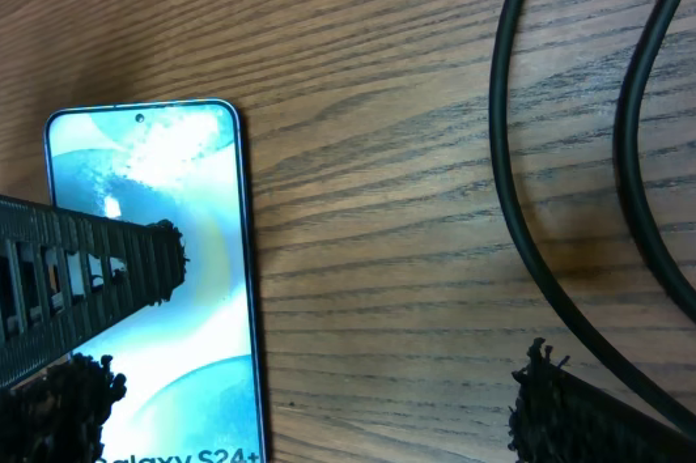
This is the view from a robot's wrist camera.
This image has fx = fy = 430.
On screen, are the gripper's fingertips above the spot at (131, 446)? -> Yes.
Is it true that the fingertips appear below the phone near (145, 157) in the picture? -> Yes.
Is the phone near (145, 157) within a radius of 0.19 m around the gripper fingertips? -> Yes.
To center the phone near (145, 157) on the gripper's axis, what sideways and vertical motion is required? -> 0.069 m to the left, 0.026 m up.
